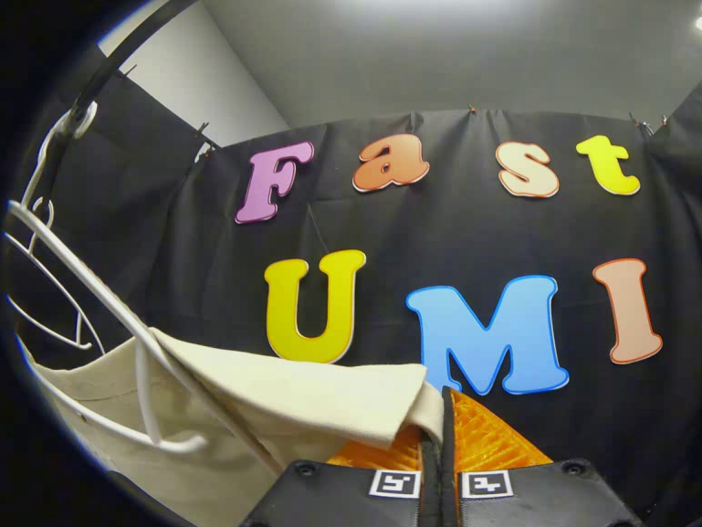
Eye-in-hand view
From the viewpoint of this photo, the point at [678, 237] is 41.2 centimeters away.
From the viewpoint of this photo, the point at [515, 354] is 51.4 centimeters away.
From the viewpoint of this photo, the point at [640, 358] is 39.2 centimeters away.
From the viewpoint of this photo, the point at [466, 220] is 66.9 centimeters away.
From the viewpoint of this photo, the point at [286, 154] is 98.5 centimeters away.
